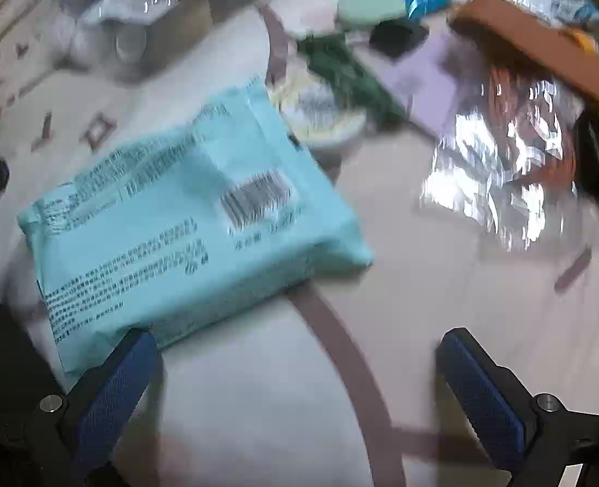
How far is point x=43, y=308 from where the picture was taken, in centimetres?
roughly 14.2cm
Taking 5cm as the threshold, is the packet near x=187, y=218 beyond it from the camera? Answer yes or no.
yes
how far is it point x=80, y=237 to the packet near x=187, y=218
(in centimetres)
roughly 5.6cm
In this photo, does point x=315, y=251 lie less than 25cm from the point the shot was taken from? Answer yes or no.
yes
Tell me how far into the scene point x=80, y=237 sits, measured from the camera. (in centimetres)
roughly 12.9cm
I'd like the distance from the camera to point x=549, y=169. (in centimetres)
roughly 13.7cm
